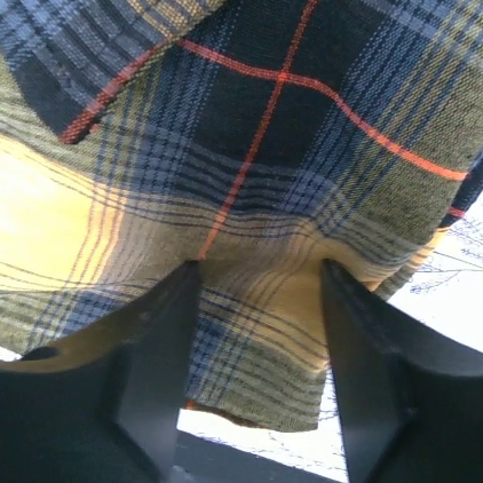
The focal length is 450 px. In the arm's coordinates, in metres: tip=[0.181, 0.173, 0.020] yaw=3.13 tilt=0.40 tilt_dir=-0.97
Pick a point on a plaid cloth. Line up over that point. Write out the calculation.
Plaid cloth: at (142, 104)
Where the gripper would land: (259, 271)
Gap right in the image ~ -0.027 m
Gap up in the image ~ 0.059 m
Image right, in the arm's axes = (cos(yaw), sin(yaw)) = (cos(3.13), sin(3.13)) = (-1.000, 0.012)
Image up, in the arm's axes = (-sin(yaw), cos(yaw)) = (-0.012, -1.000)
Move = gap right * image right + gap up * image up = -0.027 * (-1.000, 0.012) + 0.059 * (-0.012, -1.000) = (0.026, -0.059) m
Goal = tip + move = (0.181, 0.173) + (0.026, -0.059) = (0.207, 0.114) m
Distance to move = sqrt(0.026**2 + (-0.059)**2) = 0.064 m
Already lined up (within 0.02 m)? 0.064 >= 0.02, so no
